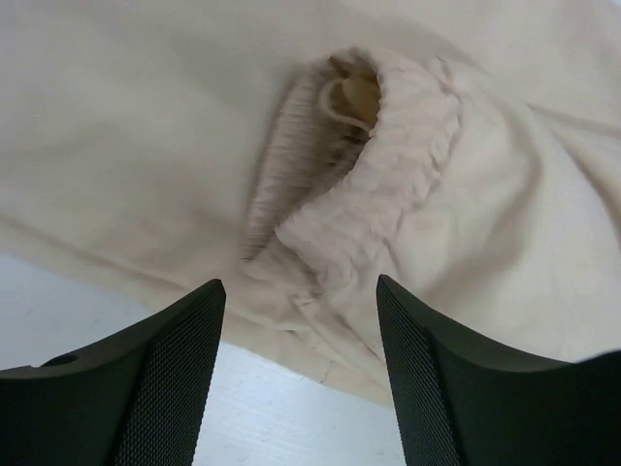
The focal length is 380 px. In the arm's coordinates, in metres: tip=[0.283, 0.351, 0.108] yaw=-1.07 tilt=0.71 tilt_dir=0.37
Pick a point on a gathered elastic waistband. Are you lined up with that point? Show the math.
Gathered elastic waistband: at (388, 166)
Going straight down, the gripper lands at: (291, 255)
Error right in the image ≈ 0.042 m
Error up in the image ≈ 0.045 m
Image right, in the arm's axes = (cos(yaw), sin(yaw)) = (cos(-1.07), sin(-1.07)) = (0.480, -0.877)
Image up, in the arm's axes = (-sin(yaw), cos(yaw)) = (0.877, 0.480)
Move = error right × image right + error up × image up = 0.042 × (0.480, -0.877) + 0.045 × (0.877, 0.480) = (0.060, -0.015) m
New position = tip + move = (0.283, 0.351) + (0.060, -0.015) = (0.343, 0.336) m
Length of the move = √(0.060² + (-0.015)²) = 0.062 m
Lined up (within 0.02 m)? 0.062 ≥ 0.02, so no
